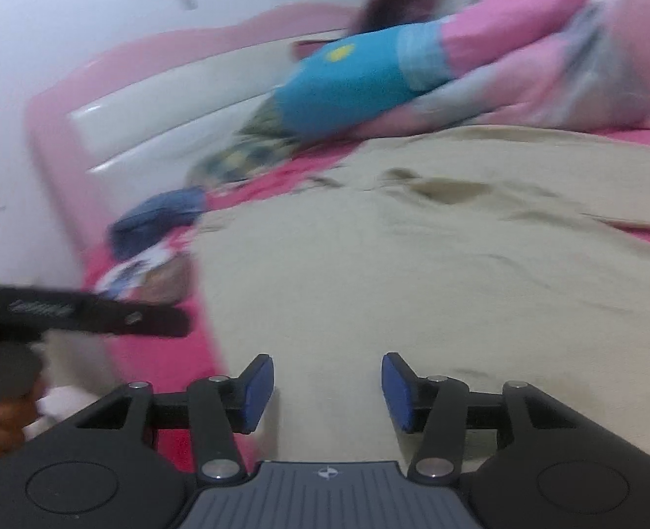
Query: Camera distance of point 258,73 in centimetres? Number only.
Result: 109.8
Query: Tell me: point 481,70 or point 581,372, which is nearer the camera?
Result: point 581,372
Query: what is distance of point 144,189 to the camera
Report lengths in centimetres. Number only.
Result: 92.2
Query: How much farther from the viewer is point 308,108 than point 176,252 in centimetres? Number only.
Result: 24.4
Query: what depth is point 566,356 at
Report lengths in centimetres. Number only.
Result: 12.5
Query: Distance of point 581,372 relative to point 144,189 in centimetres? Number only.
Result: 103.7
